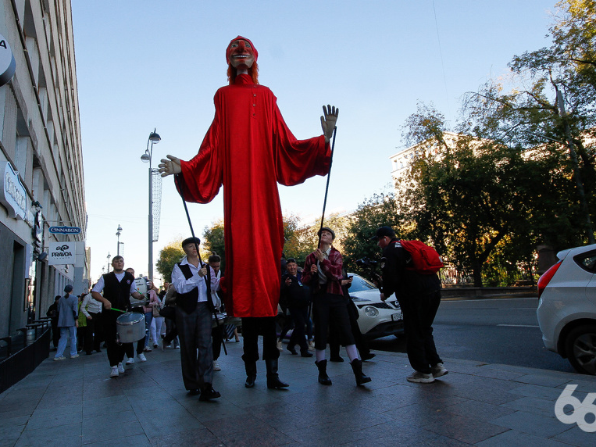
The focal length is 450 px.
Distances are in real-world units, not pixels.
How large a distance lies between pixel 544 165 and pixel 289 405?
2238 centimetres

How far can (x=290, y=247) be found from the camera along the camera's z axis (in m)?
53.1

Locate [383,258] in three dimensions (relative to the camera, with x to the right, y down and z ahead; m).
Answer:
(0.95, 0.39, 5.12)

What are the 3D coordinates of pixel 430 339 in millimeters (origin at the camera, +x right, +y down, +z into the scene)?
(1455, 1273, 5034)

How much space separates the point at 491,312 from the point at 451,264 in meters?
17.3

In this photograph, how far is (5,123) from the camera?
31.3 ft

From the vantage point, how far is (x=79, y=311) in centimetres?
1209

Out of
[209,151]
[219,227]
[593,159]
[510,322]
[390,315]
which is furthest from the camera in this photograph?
[219,227]

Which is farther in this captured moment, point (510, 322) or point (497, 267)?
point (497, 267)

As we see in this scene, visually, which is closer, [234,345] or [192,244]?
[192,244]

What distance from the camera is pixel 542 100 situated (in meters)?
23.9

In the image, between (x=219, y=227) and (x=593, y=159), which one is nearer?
(x=593, y=159)

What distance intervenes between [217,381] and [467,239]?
25.2 m

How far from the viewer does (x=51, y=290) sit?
20.1m

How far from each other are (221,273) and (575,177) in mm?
21231

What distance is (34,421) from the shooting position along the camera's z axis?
4288 millimetres

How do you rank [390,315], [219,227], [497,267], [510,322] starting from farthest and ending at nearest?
[219,227], [497,267], [510,322], [390,315]

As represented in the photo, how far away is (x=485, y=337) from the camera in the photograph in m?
9.17

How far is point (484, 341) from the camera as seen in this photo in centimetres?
870

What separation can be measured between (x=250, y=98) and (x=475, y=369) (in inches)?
161

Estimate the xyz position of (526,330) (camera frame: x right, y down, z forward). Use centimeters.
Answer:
(470, 219, 950)

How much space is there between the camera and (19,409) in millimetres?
4892

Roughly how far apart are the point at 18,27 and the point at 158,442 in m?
10.7
